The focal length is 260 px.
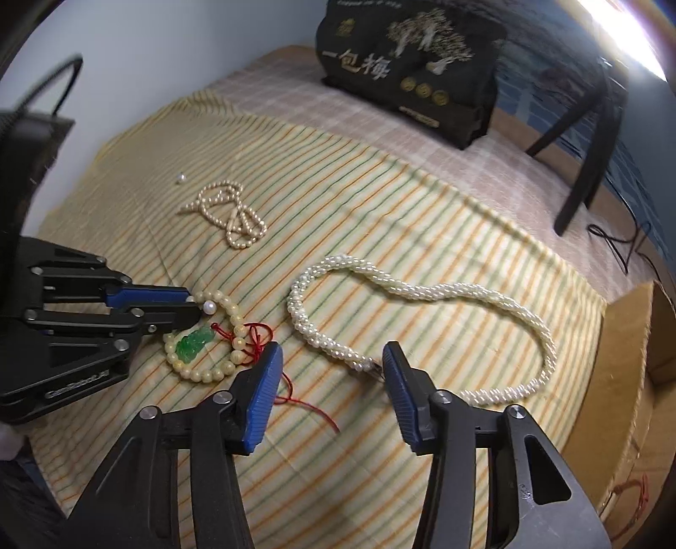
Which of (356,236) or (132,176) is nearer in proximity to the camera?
(356,236)

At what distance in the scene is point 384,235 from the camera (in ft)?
0.54

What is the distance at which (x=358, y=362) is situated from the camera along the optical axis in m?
0.12

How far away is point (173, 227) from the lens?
0.567ft

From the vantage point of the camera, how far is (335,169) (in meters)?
0.19

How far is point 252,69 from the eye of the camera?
1.080 feet

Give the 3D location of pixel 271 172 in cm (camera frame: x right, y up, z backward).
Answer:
(-4.9, 8.7, -19.3)

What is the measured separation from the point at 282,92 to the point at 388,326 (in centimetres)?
31.4

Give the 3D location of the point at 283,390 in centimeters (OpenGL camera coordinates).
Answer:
(-2.5, -5.6, -12.4)

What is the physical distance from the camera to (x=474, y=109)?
0.17 meters

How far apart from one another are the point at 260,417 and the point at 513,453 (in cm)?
8.0

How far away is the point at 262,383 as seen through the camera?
0.282ft

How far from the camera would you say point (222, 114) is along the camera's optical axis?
0.25 m

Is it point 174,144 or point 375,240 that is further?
point 174,144

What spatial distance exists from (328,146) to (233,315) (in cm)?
16.1

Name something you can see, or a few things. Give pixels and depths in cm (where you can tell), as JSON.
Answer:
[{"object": "black printed bag", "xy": [414, 68], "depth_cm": 18.5}, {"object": "cardboard box", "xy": [629, 359]}, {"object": "cream bead bracelet", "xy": [235, 337]}, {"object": "green jade pendant", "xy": [194, 343], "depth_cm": 13.5}, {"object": "single pearl stud", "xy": [181, 178], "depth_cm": 19.2}, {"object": "loose pearl", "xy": [209, 307], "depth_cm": 14.3}]

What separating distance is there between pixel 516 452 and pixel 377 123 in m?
0.28

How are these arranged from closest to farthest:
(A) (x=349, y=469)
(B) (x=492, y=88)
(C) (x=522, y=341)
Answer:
(A) (x=349, y=469), (C) (x=522, y=341), (B) (x=492, y=88)
